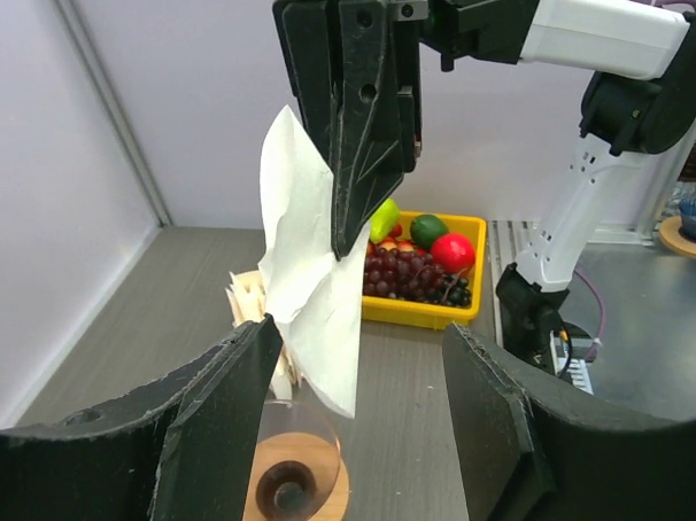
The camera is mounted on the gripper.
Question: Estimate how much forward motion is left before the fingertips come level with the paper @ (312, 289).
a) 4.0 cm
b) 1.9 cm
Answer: a)

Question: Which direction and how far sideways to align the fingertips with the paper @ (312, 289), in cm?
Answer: 2.0 cm to the left

